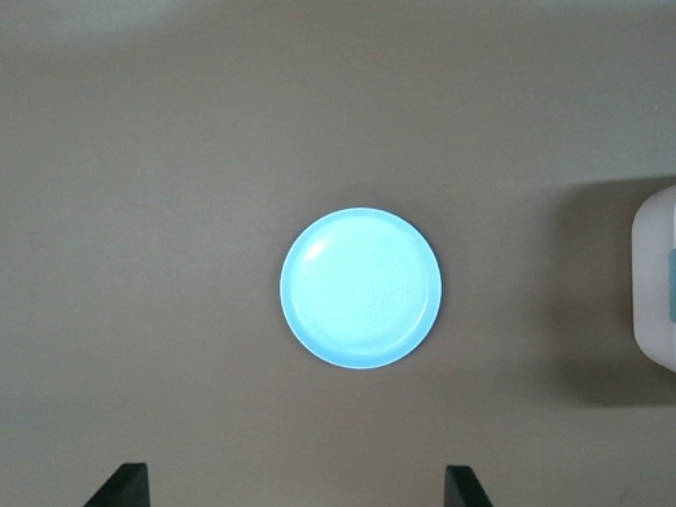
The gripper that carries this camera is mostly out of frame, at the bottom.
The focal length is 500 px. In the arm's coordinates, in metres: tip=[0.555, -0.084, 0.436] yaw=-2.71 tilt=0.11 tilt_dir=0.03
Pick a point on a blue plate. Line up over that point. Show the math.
Blue plate: at (359, 278)
Spot straight below the gripper: (356, 338)
Error right in the picture ≈ 0.004 m
Error up in the picture ≈ 0.072 m
Picture right, in the arm's axes = (cos(yaw), sin(yaw)) = (cos(-2.71), sin(-2.71)) = (-0.908, -0.418)
Picture up, in the arm's axes = (-sin(yaw), cos(yaw)) = (0.418, -0.908)
Move = error right · picture right + error up · picture up = 0.004 · (-0.908, -0.418) + 0.072 · (0.418, -0.908) = (0.026, -0.067) m
Target = tip + move = (0.555, -0.084) + (0.026, -0.067) = (0.581, -0.151) m
Distance to move = √(0.026² + (-0.067)²) = 0.072 m
Already lined up (within 0.02 m)? 0.072 ≥ 0.02, so no
